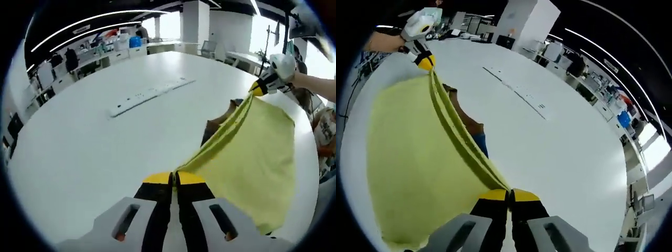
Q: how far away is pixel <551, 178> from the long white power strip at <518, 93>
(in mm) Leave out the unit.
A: 227
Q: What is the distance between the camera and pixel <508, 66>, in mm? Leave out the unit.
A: 427
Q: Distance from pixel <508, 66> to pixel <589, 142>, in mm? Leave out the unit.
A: 441
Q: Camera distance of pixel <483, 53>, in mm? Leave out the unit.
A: 495
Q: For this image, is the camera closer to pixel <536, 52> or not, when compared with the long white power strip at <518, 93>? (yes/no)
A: no
